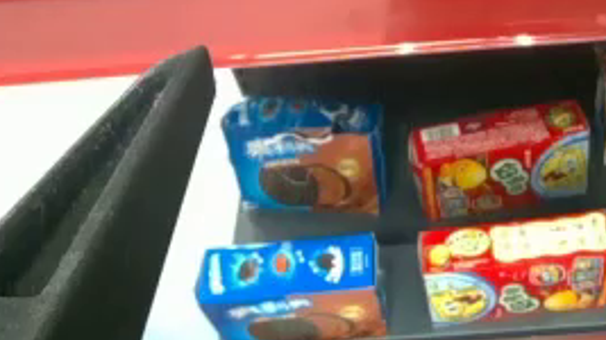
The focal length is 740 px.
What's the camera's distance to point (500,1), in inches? 10.7 inches
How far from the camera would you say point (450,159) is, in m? 0.588 metres
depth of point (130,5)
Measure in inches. 11.8 inches
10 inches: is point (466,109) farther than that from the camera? yes
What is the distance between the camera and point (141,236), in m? 0.107 metres
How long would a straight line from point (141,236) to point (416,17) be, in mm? 198 millimetres
